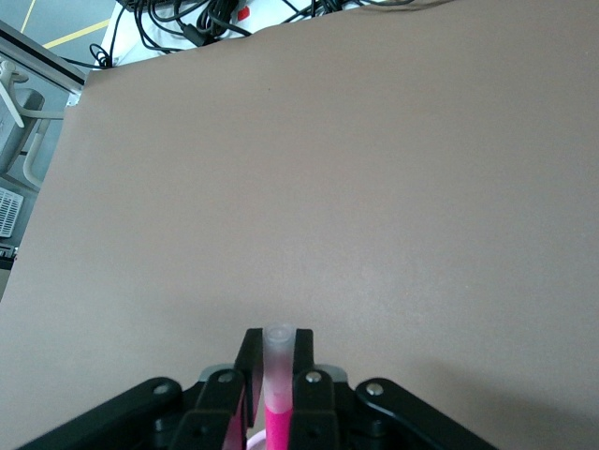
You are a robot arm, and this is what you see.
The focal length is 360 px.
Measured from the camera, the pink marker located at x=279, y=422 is 15.5 centimetres away.
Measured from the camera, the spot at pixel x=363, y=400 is 10.7 centimetres away.
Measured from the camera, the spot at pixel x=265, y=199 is 39.2 centimetres away.
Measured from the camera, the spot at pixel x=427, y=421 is 9.5 centimetres away.
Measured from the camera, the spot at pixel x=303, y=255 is 35.1 centimetres away.
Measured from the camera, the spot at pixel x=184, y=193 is 45.7 centimetres away.
